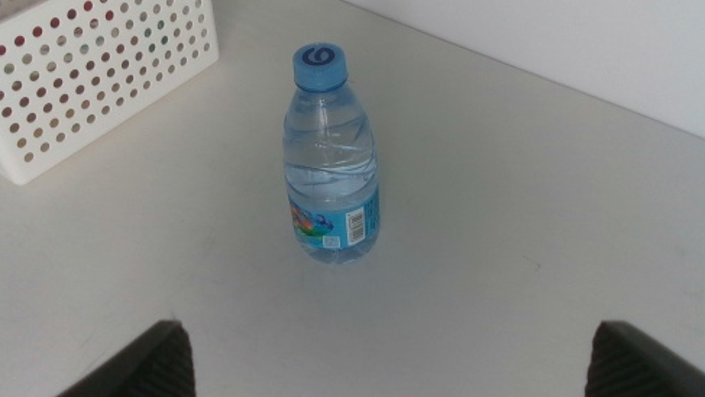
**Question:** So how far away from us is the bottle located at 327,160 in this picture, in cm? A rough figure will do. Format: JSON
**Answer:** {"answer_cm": 41}

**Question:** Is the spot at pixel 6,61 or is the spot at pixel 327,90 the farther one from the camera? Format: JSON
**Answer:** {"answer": "spot at pixel 6,61"}

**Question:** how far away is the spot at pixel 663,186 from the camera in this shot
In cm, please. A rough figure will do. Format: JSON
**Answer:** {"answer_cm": 53}

